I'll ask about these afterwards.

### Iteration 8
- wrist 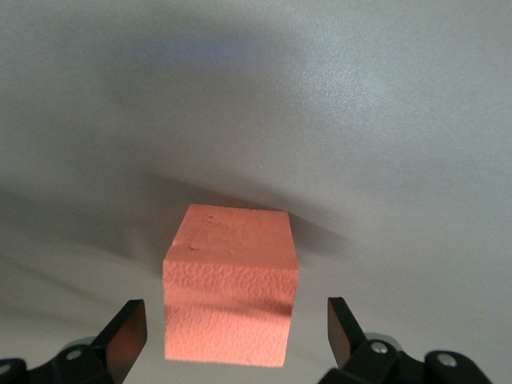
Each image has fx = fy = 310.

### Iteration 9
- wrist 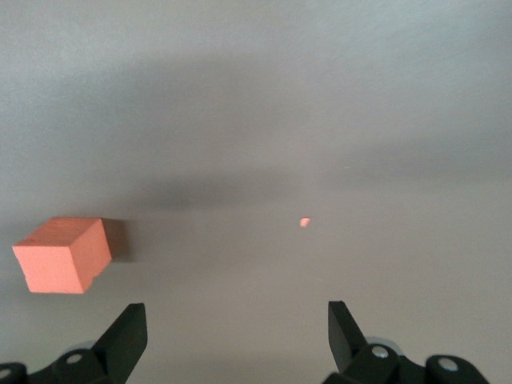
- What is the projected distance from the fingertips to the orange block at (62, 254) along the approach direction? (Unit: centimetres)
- In the gripper's forward direction, the gap from the tips to the orange block at (62, 254) measures 14.8 cm.
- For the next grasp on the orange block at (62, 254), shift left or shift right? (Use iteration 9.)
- To center on the orange block at (62, 254), the arm must translate left.
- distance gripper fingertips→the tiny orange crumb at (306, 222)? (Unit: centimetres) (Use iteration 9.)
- The tiny orange crumb at (306, 222) lies roughly 20.0 cm from the fingertips.
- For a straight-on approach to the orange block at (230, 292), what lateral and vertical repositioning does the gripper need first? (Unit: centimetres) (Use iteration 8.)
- The in-plane displacement between the gripper axis and the orange block at (230, 292) amounts to 0.1 cm to the left and 2.2 cm up.
